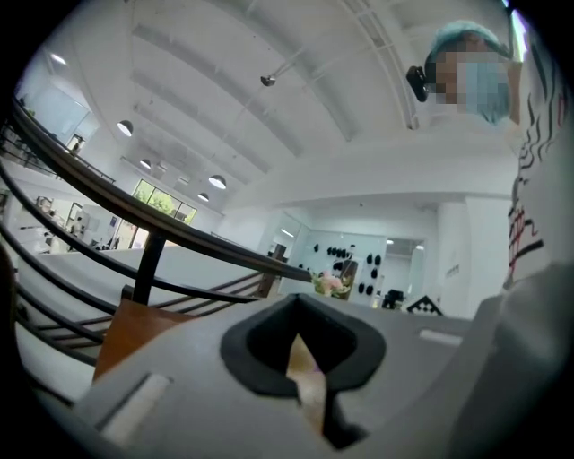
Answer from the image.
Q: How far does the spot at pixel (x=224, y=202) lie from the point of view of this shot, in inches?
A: The camera is 237.7 in from the spot at pixel (x=224, y=202).
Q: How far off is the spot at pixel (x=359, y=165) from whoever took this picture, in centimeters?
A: 229.2 cm from the camera.
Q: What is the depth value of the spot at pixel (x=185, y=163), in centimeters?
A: Approximately 453.2 cm.
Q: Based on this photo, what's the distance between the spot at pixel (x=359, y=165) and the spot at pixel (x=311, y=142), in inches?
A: Estimated: 71.1 in.
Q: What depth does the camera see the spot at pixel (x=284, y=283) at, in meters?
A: It's 4.164 m away.
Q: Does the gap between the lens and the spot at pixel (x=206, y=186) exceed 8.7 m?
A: No.
